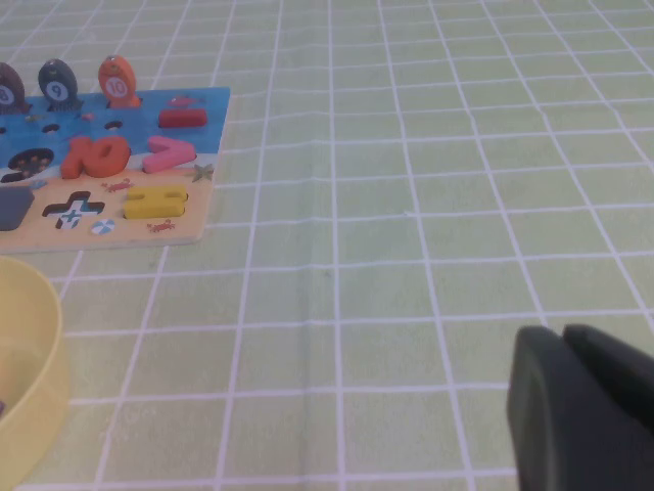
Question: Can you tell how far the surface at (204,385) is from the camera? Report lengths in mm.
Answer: Roughly 275 mm.

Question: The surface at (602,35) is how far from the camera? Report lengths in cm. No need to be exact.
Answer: Roughly 50 cm.

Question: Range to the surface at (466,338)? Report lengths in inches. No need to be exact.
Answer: Roughly 11 in.

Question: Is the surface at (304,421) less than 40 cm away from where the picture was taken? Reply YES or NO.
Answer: YES.

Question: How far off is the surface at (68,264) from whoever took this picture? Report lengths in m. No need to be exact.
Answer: Roughly 0.34 m.

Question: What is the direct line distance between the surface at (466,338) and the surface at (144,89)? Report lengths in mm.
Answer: Roughly 341 mm.

